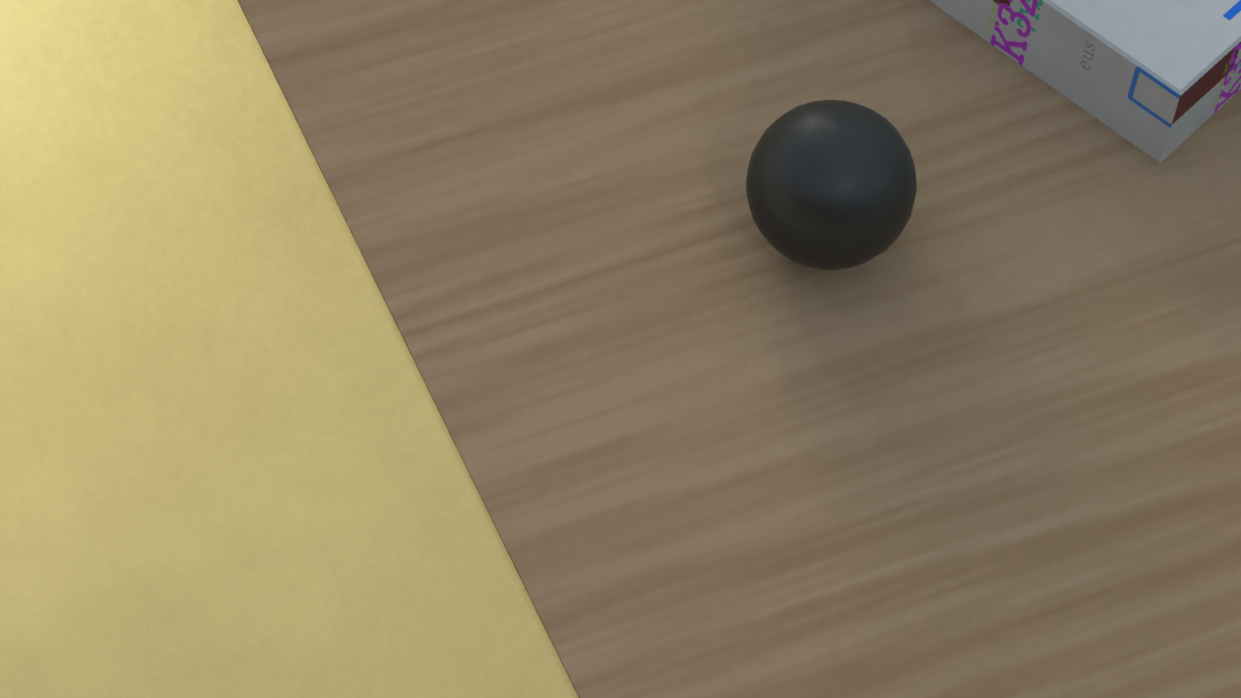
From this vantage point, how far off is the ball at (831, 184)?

approximately 30.3 in

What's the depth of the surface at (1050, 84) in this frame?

approximately 32.9 in

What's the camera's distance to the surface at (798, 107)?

approximately 30.9 in

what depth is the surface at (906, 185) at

approximately 30.6 in

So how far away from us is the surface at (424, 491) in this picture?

approximately 29.8 in

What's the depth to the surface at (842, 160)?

approximately 30.3 in

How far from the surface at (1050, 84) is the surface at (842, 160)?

approximately 3.5 in

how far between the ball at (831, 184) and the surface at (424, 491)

approximately 4.6 in

